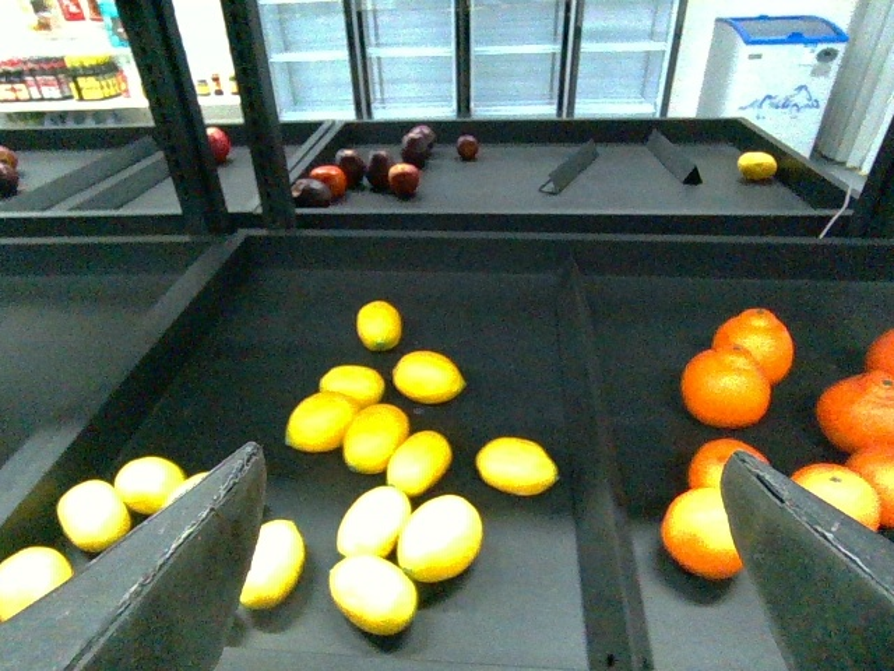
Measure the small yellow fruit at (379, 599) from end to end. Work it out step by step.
Actual size ≈ 7.5 cm
Endpoints: (340, 560), (405, 626)
Size in the image = √((405 - 340)² + (626 - 560)²) = 93 px
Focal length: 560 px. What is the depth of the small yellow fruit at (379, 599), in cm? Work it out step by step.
Depth = focal length · actual size / size in the image = 560 · 7.5 / 93 = 45.2 cm
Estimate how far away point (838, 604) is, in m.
0.074
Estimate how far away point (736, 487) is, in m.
0.096
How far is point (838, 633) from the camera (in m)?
0.075
